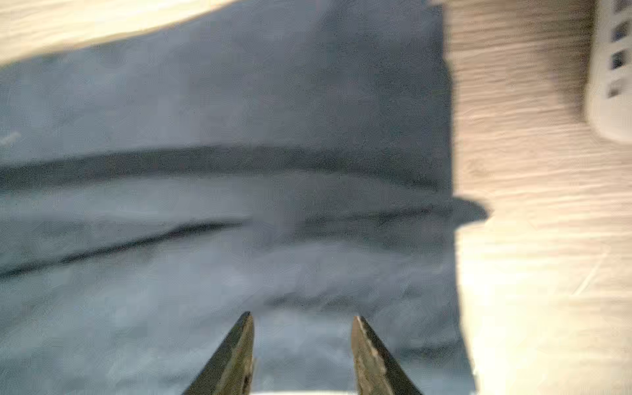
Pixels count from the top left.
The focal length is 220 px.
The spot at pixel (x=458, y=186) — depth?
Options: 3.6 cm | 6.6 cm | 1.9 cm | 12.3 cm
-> 12.3 cm
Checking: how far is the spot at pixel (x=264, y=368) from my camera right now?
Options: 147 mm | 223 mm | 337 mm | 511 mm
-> 147 mm
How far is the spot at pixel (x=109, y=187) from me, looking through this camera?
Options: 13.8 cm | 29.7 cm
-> 13.8 cm
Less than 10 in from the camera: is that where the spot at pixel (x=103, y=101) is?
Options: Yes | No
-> Yes
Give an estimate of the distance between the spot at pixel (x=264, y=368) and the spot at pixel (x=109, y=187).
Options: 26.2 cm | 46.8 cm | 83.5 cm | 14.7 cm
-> 14.7 cm
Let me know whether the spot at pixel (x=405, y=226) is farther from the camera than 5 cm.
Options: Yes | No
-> Yes
